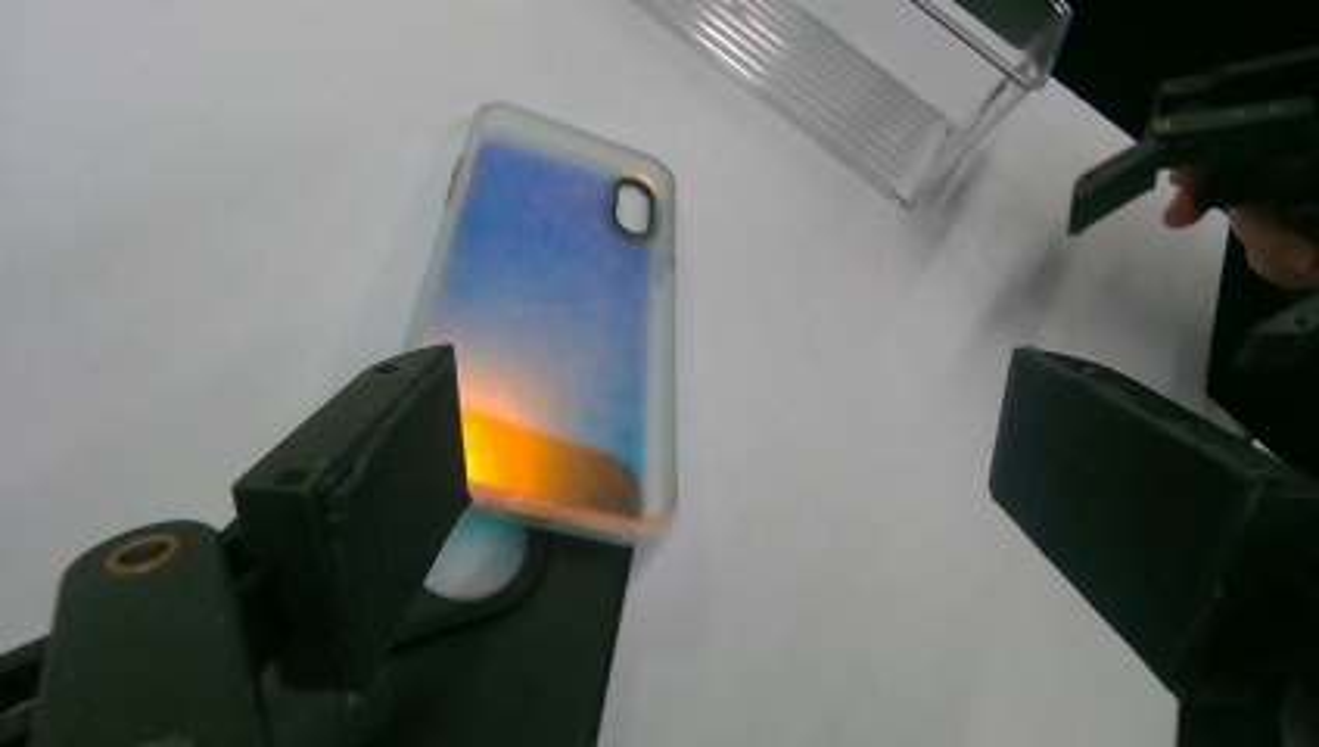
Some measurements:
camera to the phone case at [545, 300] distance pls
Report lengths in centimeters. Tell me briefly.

The depth of the phone case at [545, 300] is 21.0 centimeters.

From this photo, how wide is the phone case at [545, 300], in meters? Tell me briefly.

The real-world width of the phone case at [545, 300] is close to 0.080 meters.

